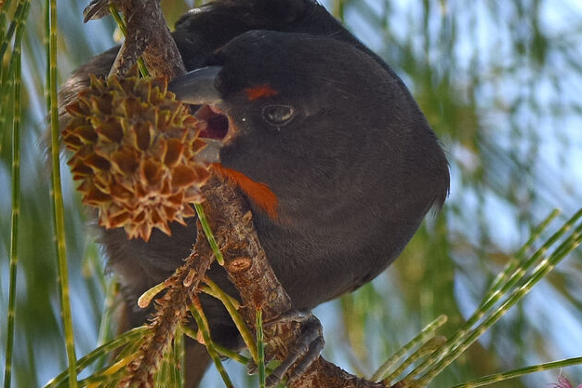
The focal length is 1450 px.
The distance between the lens and the spiky cone at x=135, y=154 is 17 cm.
From the viewpoint of this photo, the spot at x=106, y=137 is 17 cm away.
Taking depth into account, the spot at x=119, y=213 and the spot at x=138, y=33 are 3 cm apart.
